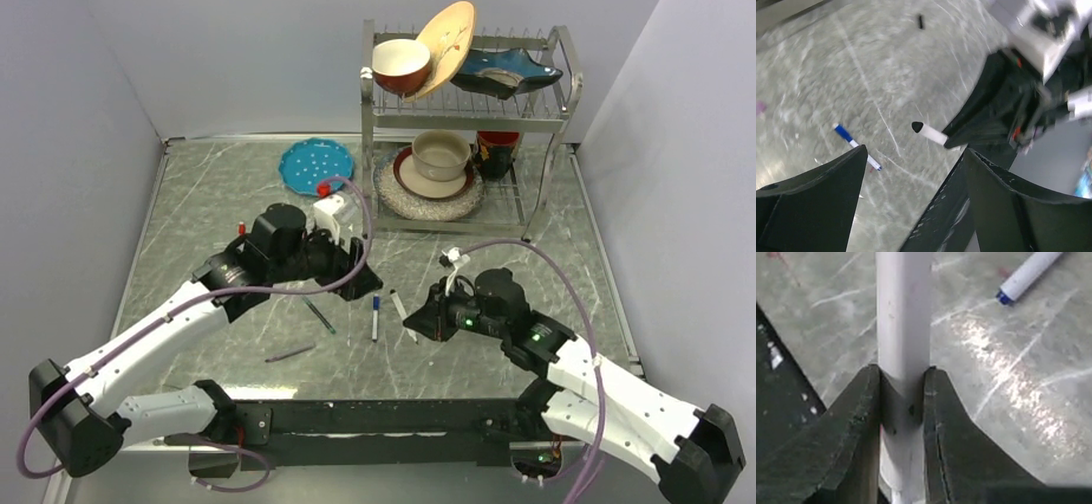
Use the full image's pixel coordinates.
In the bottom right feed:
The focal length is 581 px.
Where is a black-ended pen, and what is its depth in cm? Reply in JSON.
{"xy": [905, 255], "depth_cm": 12.6}
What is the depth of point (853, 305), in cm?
34.2
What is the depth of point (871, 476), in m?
0.117
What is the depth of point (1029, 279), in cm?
28.2
